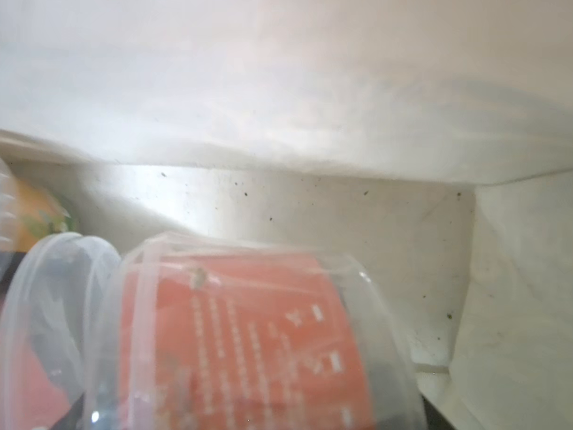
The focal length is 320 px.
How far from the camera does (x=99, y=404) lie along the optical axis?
0.194 feet

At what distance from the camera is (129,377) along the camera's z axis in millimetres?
59

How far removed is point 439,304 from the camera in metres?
0.185

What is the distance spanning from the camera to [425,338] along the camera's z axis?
0.182 m

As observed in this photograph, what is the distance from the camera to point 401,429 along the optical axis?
7.8 cm

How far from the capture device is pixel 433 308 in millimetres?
185

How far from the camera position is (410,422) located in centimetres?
7.6
